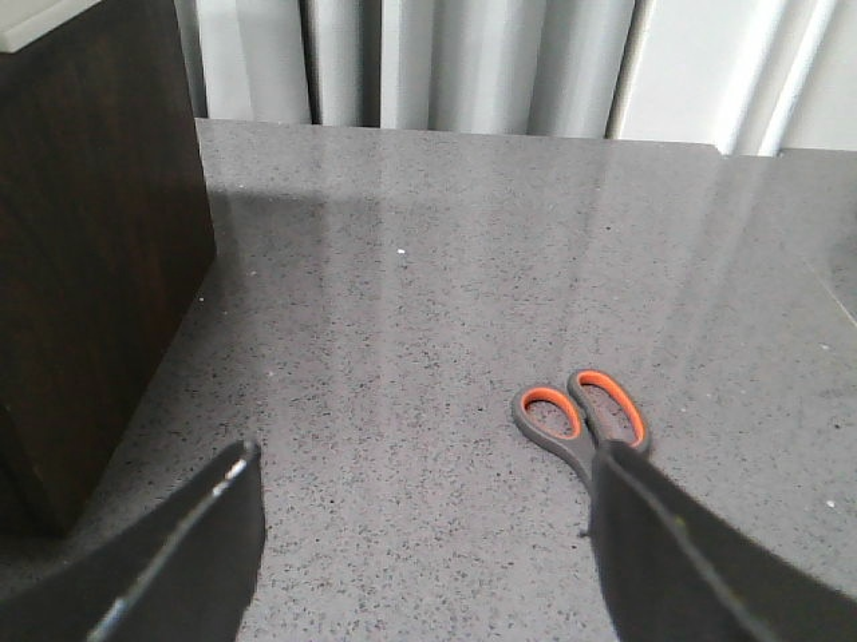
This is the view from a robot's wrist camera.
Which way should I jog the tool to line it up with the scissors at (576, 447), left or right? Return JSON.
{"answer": "right"}
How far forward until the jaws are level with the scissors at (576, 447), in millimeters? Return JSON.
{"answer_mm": 223}
